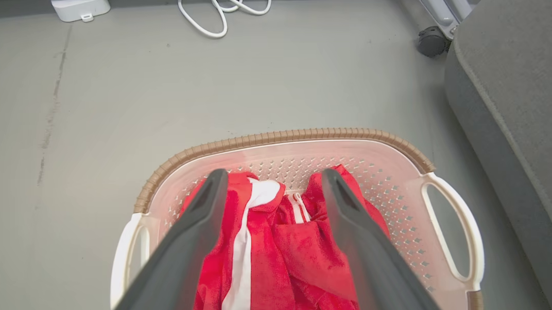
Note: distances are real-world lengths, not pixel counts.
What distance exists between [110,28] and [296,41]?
0.36 metres

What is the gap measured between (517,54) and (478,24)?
83 millimetres

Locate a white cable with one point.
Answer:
(217, 6)

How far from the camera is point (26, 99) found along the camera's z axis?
0.40 m

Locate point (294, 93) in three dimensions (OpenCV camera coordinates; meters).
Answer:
(0.035, -0.114, 0.469)

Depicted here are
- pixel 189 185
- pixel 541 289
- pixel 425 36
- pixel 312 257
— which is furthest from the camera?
pixel 425 36

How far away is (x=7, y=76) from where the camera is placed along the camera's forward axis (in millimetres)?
409

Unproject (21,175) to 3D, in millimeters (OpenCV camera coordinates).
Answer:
(-360, 28, 351)

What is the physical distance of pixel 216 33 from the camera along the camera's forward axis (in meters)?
0.50

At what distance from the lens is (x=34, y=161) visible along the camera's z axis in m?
0.36

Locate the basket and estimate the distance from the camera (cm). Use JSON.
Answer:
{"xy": [284, 135], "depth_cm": 25.0}

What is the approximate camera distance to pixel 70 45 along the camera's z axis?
450 mm

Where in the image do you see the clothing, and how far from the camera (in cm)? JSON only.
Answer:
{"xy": [309, 243], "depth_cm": 24.2}

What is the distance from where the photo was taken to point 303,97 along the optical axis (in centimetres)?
46.7

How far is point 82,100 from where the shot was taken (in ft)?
1.34

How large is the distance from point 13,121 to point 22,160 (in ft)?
0.24

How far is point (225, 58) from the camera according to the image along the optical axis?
480 mm

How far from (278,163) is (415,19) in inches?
22.78

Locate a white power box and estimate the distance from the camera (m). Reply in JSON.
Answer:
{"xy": [77, 1], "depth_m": 0.455}

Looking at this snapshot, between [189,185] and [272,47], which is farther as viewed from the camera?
[272,47]
